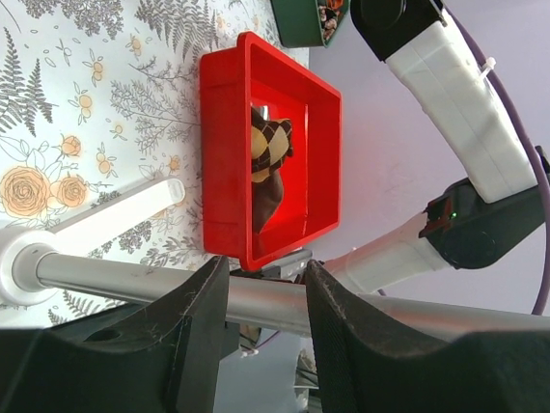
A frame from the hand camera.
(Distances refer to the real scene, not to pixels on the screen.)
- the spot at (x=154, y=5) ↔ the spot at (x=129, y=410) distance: 45 cm
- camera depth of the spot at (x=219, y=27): 53 cm
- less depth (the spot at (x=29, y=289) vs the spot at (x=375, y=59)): the spot at (x=29, y=289)
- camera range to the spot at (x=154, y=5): 41 cm
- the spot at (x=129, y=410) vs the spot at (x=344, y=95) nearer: the spot at (x=129, y=410)
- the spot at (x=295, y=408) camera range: 87 cm
